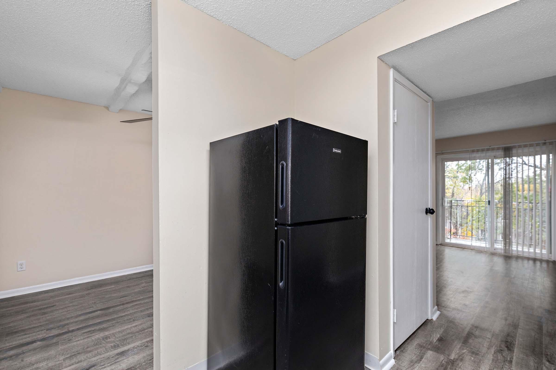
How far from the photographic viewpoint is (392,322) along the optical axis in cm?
192

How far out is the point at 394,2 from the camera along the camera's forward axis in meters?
1.68

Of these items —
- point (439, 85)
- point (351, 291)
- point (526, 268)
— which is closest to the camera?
point (351, 291)

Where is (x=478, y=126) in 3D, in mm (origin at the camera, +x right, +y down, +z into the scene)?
(3754, -1091, 4879)

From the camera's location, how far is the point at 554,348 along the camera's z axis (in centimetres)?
202

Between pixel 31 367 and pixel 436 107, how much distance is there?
5174 mm

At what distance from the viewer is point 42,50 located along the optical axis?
2271 mm

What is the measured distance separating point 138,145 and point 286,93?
9.34 feet

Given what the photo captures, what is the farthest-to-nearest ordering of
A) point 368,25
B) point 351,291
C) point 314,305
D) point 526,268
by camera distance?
point 526,268 > point 368,25 > point 351,291 > point 314,305

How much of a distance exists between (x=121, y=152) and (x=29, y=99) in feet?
3.82

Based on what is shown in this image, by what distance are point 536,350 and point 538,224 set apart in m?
4.02

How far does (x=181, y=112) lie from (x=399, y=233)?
5.89 feet

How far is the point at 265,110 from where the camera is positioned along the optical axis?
217cm

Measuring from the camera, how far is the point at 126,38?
211 cm

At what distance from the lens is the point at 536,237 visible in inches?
190

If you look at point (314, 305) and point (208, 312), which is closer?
point (314, 305)

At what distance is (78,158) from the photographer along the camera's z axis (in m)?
3.58

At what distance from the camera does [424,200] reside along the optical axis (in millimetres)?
2414

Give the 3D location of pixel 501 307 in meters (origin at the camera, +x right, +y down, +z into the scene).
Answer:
(2.34, 1.28, 2.72)

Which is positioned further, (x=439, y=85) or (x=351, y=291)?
(x=439, y=85)

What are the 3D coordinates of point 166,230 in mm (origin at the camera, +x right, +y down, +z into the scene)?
(-683, 279, 1596)

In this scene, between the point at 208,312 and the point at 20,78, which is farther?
the point at 20,78

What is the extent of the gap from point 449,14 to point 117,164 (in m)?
4.19
